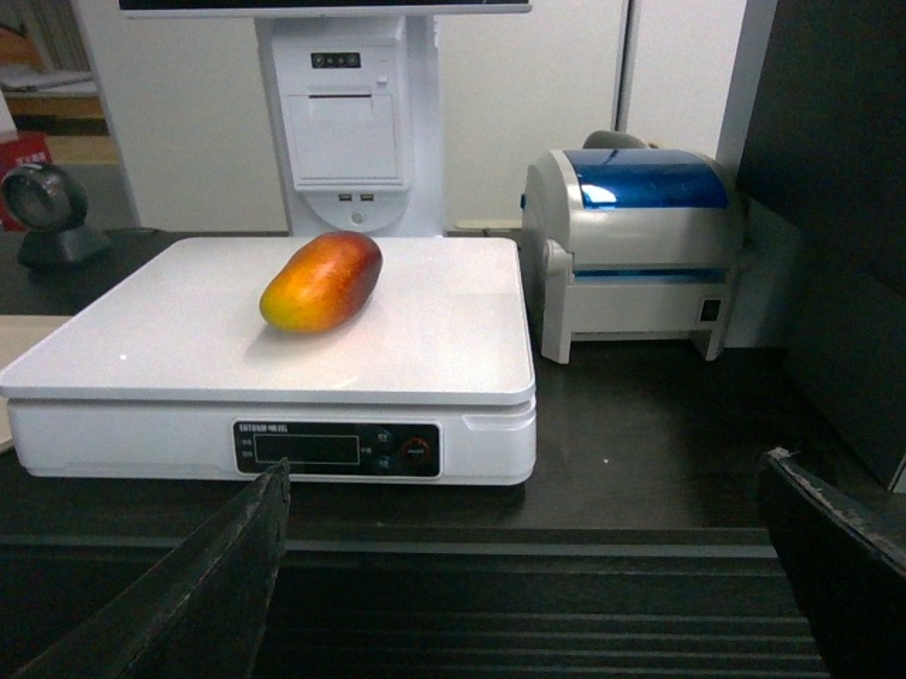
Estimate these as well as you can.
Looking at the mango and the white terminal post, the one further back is the white terminal post.
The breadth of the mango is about 0.060 m.
